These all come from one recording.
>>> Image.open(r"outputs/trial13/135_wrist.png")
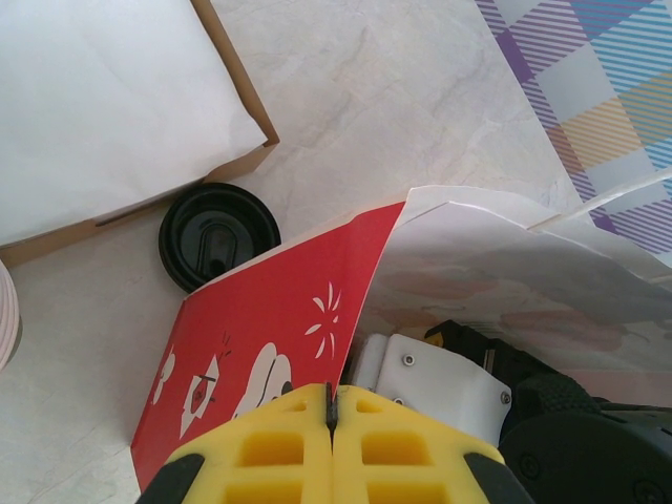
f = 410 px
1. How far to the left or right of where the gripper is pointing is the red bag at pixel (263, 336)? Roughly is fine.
24 millimetres left
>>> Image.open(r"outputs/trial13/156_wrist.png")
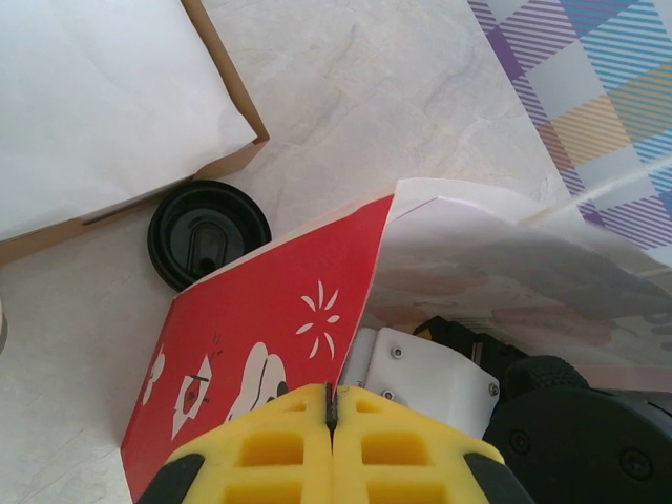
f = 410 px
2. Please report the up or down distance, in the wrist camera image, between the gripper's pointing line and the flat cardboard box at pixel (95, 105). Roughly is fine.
41 millimetres up
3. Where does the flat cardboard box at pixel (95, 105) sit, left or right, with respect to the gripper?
Left
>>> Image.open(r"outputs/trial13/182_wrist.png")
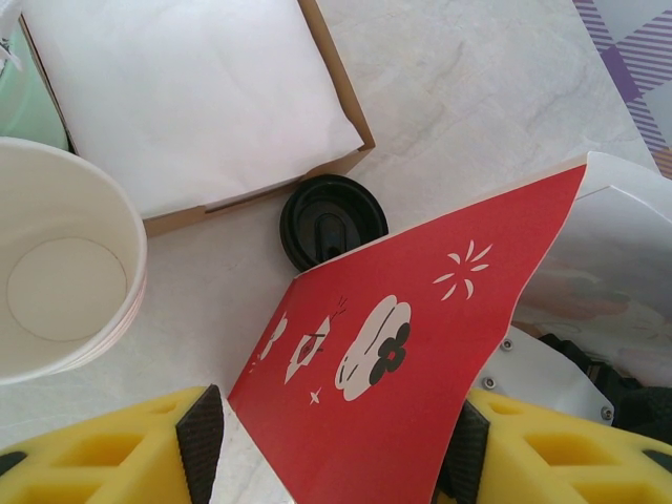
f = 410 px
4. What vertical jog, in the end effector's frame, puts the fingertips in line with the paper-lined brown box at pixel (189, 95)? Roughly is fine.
45 millimetres up
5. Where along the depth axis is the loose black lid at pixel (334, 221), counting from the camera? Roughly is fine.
350 millimetres
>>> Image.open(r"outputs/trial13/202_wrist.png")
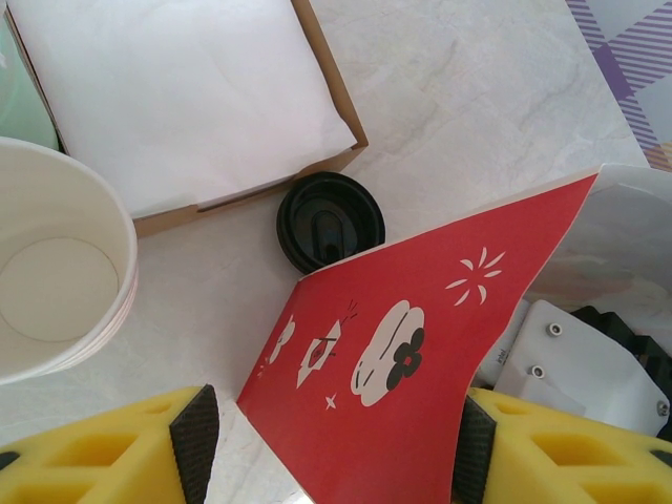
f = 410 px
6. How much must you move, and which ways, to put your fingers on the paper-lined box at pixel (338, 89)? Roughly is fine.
7 millimetres right; 45 millimetres up; 295 millimetres forward
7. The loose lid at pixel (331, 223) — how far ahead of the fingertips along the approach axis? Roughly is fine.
257 millimetres
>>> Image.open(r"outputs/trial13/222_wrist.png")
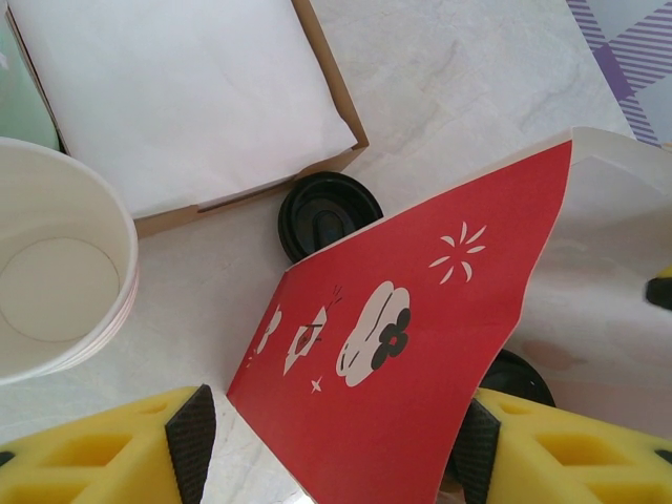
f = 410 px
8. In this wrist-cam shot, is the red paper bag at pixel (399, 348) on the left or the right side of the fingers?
Right
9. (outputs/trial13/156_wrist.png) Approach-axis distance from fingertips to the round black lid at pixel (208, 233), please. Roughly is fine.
225 millimetres
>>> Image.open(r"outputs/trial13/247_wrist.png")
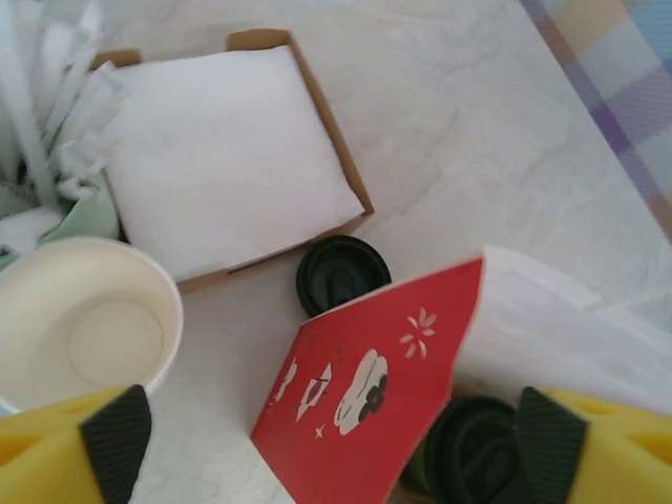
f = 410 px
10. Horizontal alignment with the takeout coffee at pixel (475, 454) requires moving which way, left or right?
Right
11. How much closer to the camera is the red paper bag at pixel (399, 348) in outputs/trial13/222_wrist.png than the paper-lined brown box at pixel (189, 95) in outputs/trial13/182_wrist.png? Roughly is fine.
182 millimetres
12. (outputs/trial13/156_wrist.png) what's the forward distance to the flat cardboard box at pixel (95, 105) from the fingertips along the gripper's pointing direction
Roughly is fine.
221 millimetres
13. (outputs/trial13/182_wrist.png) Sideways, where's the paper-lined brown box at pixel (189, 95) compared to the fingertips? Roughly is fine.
103 millimetres left
